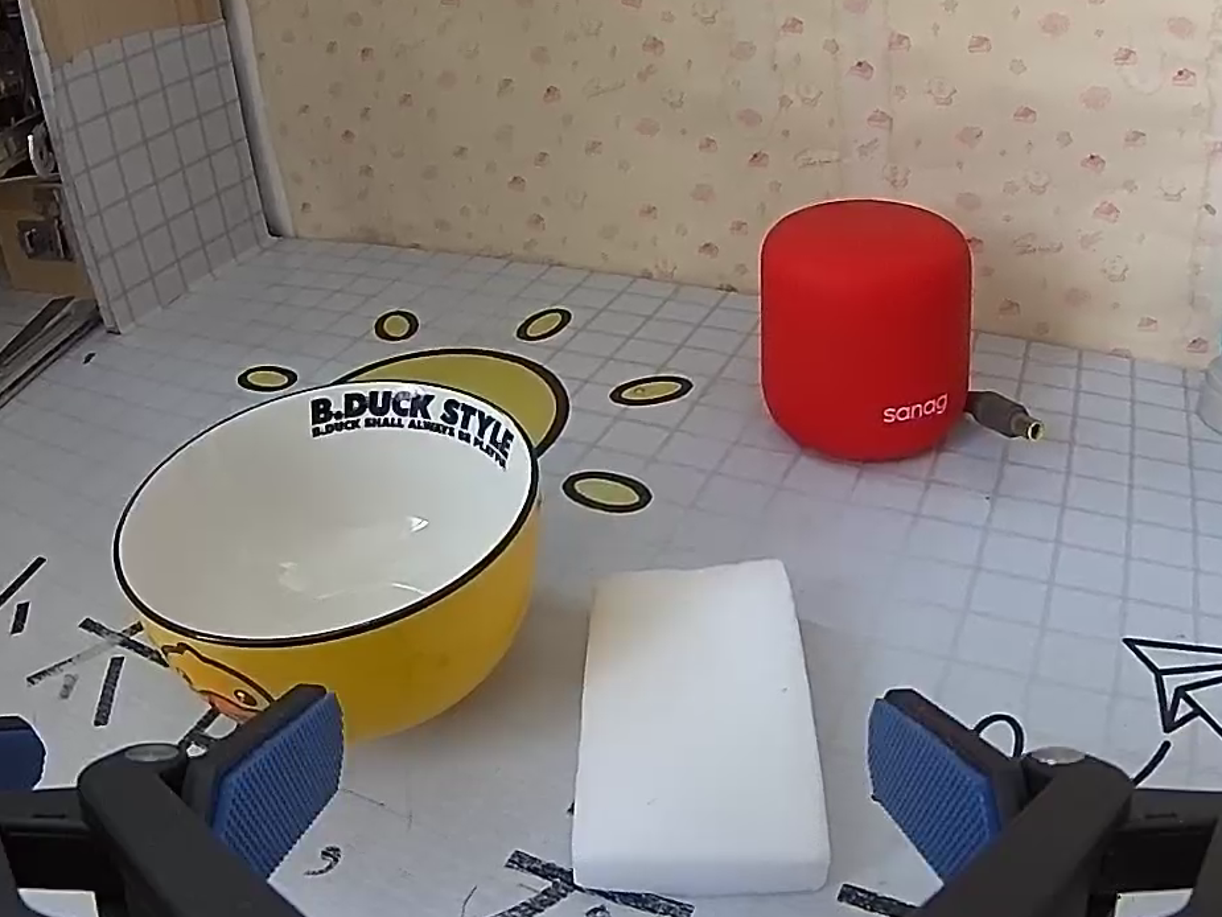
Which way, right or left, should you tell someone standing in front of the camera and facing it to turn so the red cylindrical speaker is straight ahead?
Left.
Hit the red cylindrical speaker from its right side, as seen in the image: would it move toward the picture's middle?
Yes.
